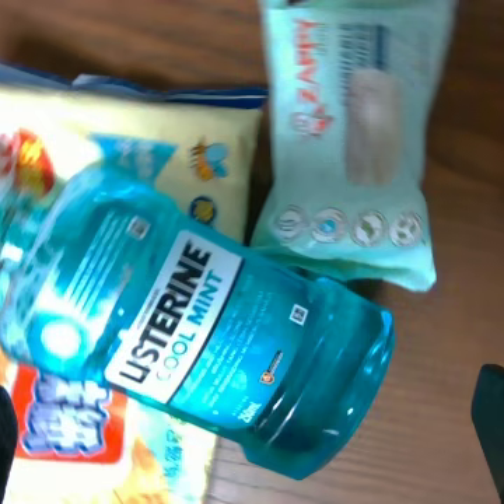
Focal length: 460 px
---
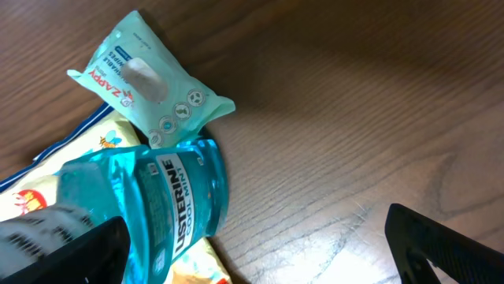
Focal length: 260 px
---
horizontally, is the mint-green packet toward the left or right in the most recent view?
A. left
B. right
A.
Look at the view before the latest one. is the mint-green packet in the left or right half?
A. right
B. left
A.
